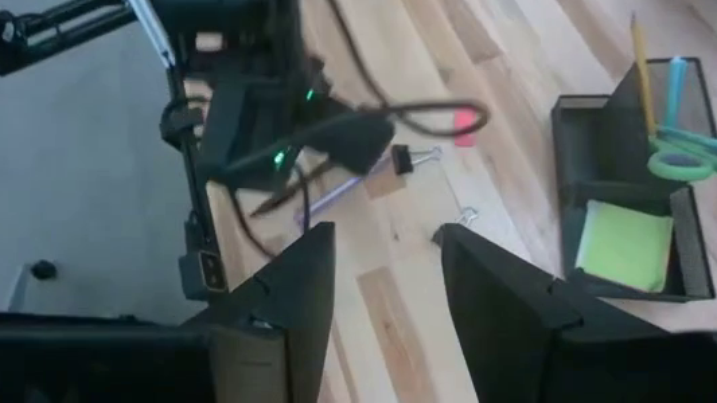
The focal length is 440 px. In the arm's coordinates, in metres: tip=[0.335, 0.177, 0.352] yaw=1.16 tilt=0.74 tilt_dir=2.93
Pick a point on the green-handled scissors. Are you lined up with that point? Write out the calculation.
Green-handled scissors: at (704, 160)
Spot straight below the gripper: (422, 306)
Error right in the image ≈ 0.216 m
Error up in the image ≈ 0.096 m
Image right, in the arm's axes = (cos(yaw), sin(yaw)) = (cos(1.16), sin(1.16)) = (0.399, 0.917)
Image up, in the arm's axes = (-sin(yaw), cos(yaw)) = (-0.917, 0.399)
Move = error right * image right + error up * image up = 0.216 * (0.399, 0.917) + 0.096 * (-0.917, 0.399) = (-0.002, 0.236) m
New position = tip + move = (0.335, 0.177) + (-0.002, 0.236) = (0.333, 0.413) m
Distance to move = sqrt((-0.002)^2 + 0.236^2) = 0.236 m
Lined up (within 0.02 m)? 0.236 >= 0.02, so no
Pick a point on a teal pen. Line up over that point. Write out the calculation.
Teal pen: at (674, 81)
Spot straight below the gripper: (422, 306)
Error right in the image ≈ 0.237 m
Error up in the image ≈ 0.187 m
Image right, in the arm's axes = (cos(yaw), sin(yaw)) = (cos(1.16), sin(1.16)) = (0.399, 0.917)
Image up, in the arm's axes = (-sin(yaw), cos(yaw)) = (-0.917, 0.399)
Move = error right * image right + error up * image up = 0.237 * (0.399, 0.917) + 0.187 * (-0.917, 0.399) = (-0.077, 0.292) m
New position = tip + move = (0.335, 0.177) + (-0.077, 0.292) = (0.258, 0.469) m
Distance to move = sqrt((-0.077)^2 + 0.292^2) = 0.302 m
Lined up already (within 0.02 m)? 0.302 >= 0.02, so no
